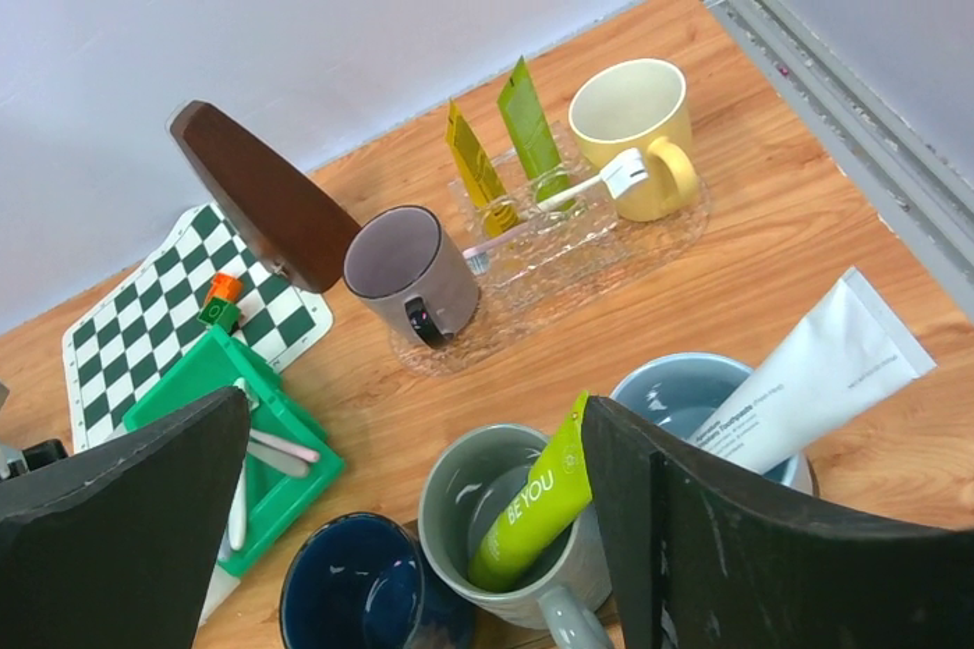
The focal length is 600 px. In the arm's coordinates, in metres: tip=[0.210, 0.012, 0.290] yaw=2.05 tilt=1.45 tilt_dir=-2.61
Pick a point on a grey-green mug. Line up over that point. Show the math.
Grey-green mug: pixel (452, 506)
Going straight down, the gripper lands at: (577, 545)
Error right in the picture ≈ -0.076 m
Error up in the picture ≈ 0.035 m
Picture right, in the arm's axes = (cos(yaw), sin(yaw)) = (cos(2.05), sin(2.05)) = (-0.461, 0.887)
Picture up, in the arm's axes = (-sin(yaw), cos(yaw)) = (-0.887, -0.461)
Move = error right × picture right + error up × picture up = -0.076 × (-0.461, 0.887) + 0.035 × (-0.887, -0.461) = (0.004, -0.084) m
New position = tip + move = (0.210, 0.012) + (0.004, -0.084) = (0.214, -0.072) m
Length of the move = √(0.004² + (-0.084)²) = 0.084 m
Lined up before the move (within 0.02 m)? 0.084 ≥ 0.02, so no
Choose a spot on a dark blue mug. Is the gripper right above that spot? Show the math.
Dark blue mug: pixel (360, 599)
Going straight down, the gripper lands at: (577, 545)
Error right in the picture ≈ -0.152 m
Error up in the picture ≈ -0.007 m
Picture right, in the arm's axes = (cos(yaw), sin(yaw)) = (cos(2.05), sin(2.05)) = (-0.461, 0.887)
Picture up, in the arm's axes = (-sin(yaw), cos(yaw)) = (-0.887, -0.461)
Move = error right × picture right + error up × picture up = -0.152 × (-0.461, 0.887) + (-0.007) × (-0.887, -0.461) = (0.076, -0.132) m
New position = tip + move = (0.210, 0.012) + (0.076, -0.132) = (0.286, -0.120) m
Length of the move = √(0.076² + (-0.132)²) = 0.152 m
Lined up (within 0.02 m)? 0.152 ≥ 0.02, so no
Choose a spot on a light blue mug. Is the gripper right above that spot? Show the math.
Light blue mug: pixel (673, 397)
Going straight down, the gripper lands at: (577, 545)
Error right in the picture ≈ 0.056 m
Error up in the picture ≈ 0.075 m
Picture right, in the arm's axes = (cos(yaw), sin(yaw)) = (cos(2.05), sin(2.05)) = (-0.461, 0.887)
Picture up, in the arm's axes = (-sin(yaw), cos(yaw)) = (-0.887, -0.461)
Move = error right × picture right + error up × picture up = 0.056 × (-0.461, 0.887) + 0.075 × (-0.887, -0.461) = (-0.092, 0.015) m
New position = tip + move = (0.210, 0.012) + (-0.092, 0.015) = (0.118, 0.027) m
Length of the move = √((-0.092)² + 0.015²) = 0.093 m
Lined up (within 0.02 m)? 0.093 ≥ 0.02, so no
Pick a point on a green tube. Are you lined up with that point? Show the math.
Green tube: pixel (541, 495)
Going straight down, the gripper lands at: (577, 545)
Error right in the picture ≈ -0.013 m
Error up in the picture ≈ 0.023 m
Picture right, in the arm's axes = (cos(yaw), sin(yaw)) = (cos(2.05), sin(2.05)) = (-0.461, 0.887)
Picture up, in the arm's axes = (-sin(yaw), cos(yaw)) = (-0.887, -0.461)
Move = error right × picture right + error up × picture up = -0.013 × (-0.461, 0.887) + 0.023 × (-0.887, -0.461) = (-0.014, -0.022) m
New position = tip + move = (0.210, 0.012) + (-0.014, -0.022) = (0.196, -0.010) m
Length of the move = √((-0.014)² + (-0.022)²) = 0.026 m
Lined up (within 0.02 m)? 0.026 ≥ 0.02, so no
